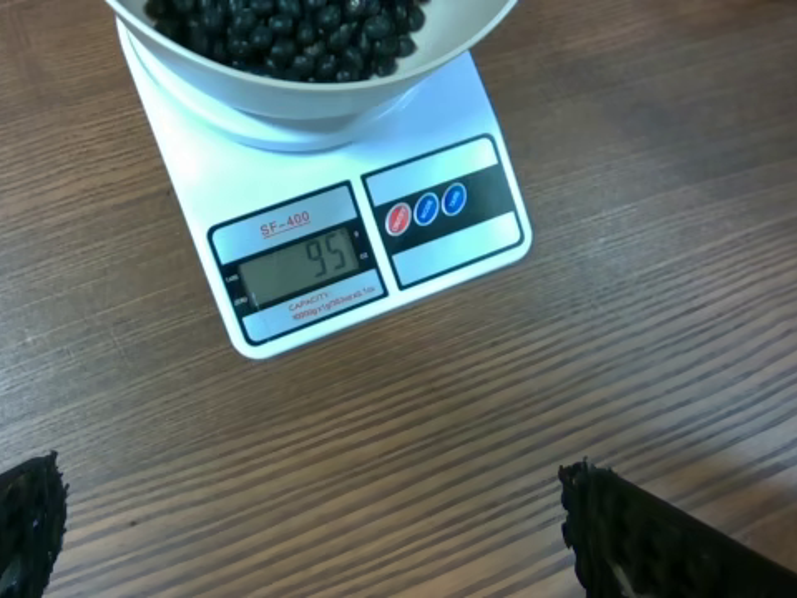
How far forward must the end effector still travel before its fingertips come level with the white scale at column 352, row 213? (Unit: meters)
Something like 0.164 meters.

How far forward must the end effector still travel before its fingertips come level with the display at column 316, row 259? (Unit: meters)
Something like 0.153 meters.

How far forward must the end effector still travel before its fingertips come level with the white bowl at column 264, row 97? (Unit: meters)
Something like 0.112 meters.

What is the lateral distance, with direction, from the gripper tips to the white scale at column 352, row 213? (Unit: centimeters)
Maybe 1.2 centimeters right.

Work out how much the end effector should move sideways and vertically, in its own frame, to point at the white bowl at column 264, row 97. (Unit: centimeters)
Go 1.9 centimeters left and 5.5 centimeters up.

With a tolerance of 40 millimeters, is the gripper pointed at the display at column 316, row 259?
Yes

